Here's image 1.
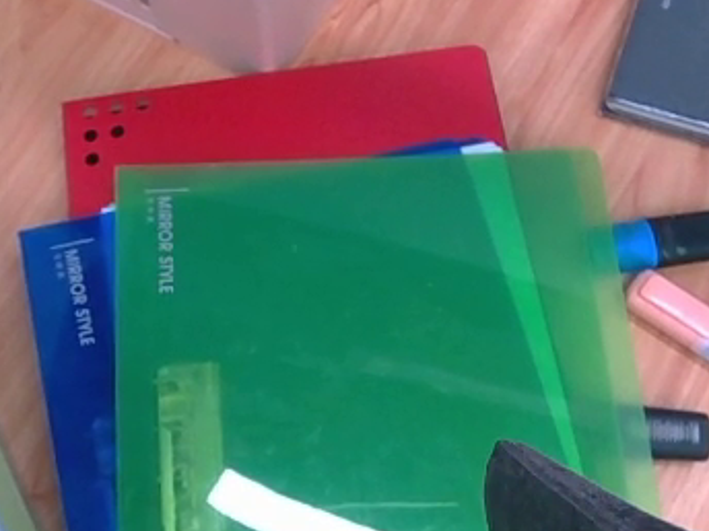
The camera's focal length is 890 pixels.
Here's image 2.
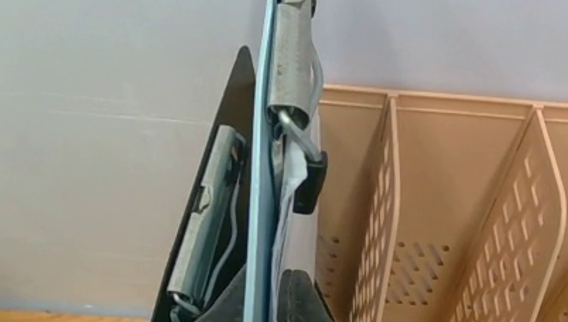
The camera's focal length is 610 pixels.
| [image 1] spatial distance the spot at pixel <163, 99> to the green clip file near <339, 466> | 8.9 inches. |
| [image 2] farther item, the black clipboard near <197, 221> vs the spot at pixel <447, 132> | The spot at pixel <447, 132>. |
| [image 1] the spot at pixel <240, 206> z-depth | 17.9 inches. |
